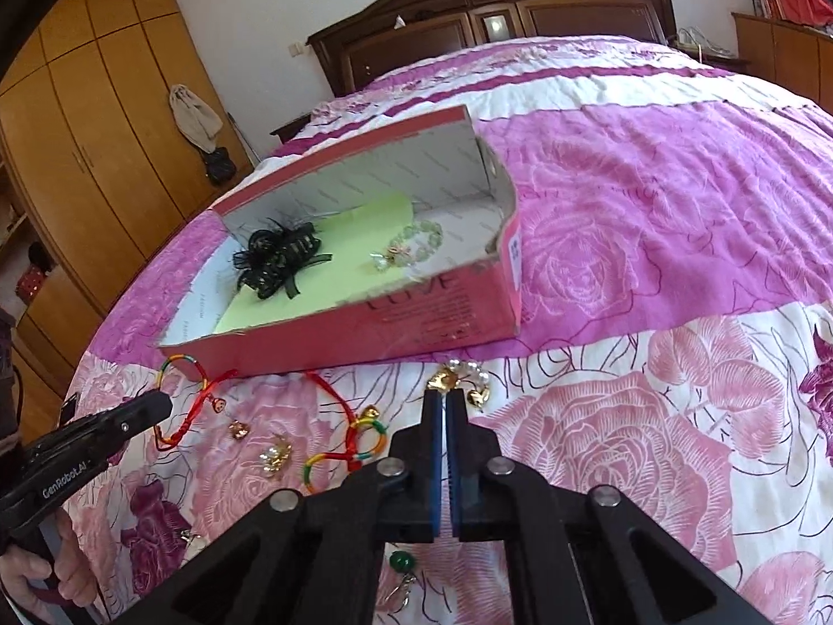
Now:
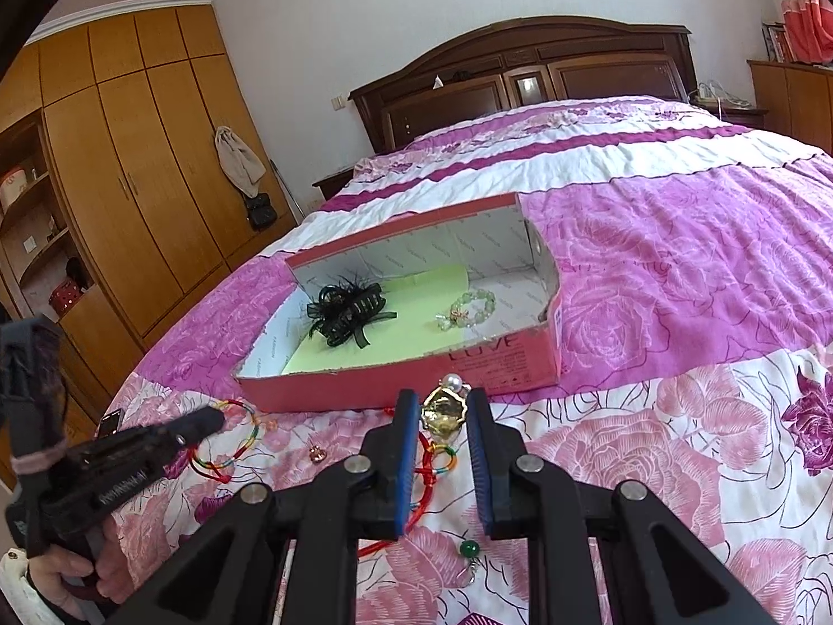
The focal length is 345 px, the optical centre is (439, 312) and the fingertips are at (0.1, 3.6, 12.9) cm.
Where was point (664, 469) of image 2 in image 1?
[660, 458]
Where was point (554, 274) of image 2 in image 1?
[510, 197]
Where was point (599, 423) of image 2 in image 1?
[572, 391]
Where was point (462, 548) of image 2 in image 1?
[392, 560]
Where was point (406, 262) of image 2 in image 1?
[340, 195]
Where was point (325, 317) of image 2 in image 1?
[251, 266]
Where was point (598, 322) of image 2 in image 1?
[569, 257]
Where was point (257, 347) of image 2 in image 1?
[182, 309]
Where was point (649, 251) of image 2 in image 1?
[630, 175]
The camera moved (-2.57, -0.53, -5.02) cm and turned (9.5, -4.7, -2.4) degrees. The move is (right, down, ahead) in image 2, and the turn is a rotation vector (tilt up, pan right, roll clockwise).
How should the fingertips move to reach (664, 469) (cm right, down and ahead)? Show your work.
Match in image 1: (660, 458)
Lens distortion: too large to triangulate
Depth by eye ≈ 13.6 cm
Right of the camera ≈ 11.6 cm
Down from the camera ≈ 8.1 cm
Offset = (right, down, depth) − fingertips = (11.6, 8.1, 13.6) − (0.1, 3.6, 12.9) = (11.5, 4.5, 0.7) cm
Would the fingertips close on that exact spot? no
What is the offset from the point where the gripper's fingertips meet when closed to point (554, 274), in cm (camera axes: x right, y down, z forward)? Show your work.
Match in image 1: (510, 197)
Lens distortion: too large to triangulate
Depth by eye ≈ 24.6 cm
Right of the camera ≈ 8.5 cm
Down from the camera ≈ -2.9 cm
Offset = (right, down, depth) − fingertips = (8.5, -2.9, 24.6) − (0.1, 3.6, 12.9) = (8.4, -6.5, 11.7) cm
Would the fingertips close on that exact spot? no
